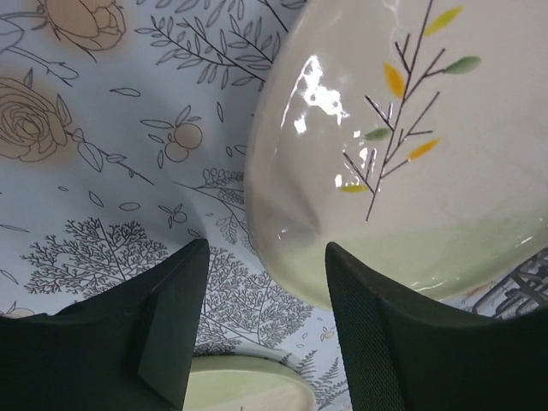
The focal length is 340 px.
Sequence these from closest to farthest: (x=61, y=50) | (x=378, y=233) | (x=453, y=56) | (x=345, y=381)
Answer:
(x=61, y=50), (x=453, y=56), (x=378, y=233), (x=345, y=381)

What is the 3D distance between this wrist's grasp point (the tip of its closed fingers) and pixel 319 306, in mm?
60

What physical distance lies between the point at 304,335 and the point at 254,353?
0.035m

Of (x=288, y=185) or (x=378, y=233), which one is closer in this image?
(x=288, y=185)

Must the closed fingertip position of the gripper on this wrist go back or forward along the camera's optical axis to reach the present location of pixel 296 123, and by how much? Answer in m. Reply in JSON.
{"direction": "back", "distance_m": 0.028}

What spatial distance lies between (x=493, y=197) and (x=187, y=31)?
0.165 m

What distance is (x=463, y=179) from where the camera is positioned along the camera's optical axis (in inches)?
6.24

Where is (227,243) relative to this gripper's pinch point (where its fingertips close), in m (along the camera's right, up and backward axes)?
(-0.017, 0.002, -0.006)

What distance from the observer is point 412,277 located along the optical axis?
7.94 inches

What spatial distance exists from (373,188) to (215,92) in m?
0.080

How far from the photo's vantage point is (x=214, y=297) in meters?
0.176

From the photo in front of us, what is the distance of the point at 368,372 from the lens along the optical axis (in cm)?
8.4

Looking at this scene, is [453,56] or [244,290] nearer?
[453,56]

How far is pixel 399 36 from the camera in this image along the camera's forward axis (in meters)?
0.109

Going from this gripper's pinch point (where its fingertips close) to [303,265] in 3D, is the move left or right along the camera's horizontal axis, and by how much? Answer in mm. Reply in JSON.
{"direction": "right", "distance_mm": 20}

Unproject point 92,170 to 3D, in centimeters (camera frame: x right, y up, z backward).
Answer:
(-6.2, 1.3, -11.8)

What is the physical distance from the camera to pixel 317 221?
0.503 ft

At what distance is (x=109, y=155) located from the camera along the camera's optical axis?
116 mm

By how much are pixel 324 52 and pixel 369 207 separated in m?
0.074

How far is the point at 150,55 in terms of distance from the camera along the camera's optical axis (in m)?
0.100

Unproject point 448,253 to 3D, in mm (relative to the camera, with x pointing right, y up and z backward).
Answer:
(105, -26, -194)

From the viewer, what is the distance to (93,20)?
9.2 centimetres

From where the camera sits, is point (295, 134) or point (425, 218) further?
point (425, 218)

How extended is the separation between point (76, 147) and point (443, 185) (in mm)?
154

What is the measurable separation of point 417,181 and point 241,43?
9.8 cm

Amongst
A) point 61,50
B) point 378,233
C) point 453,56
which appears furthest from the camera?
point 378,233

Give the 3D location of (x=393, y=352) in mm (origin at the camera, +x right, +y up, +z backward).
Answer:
(25, -29, -67)
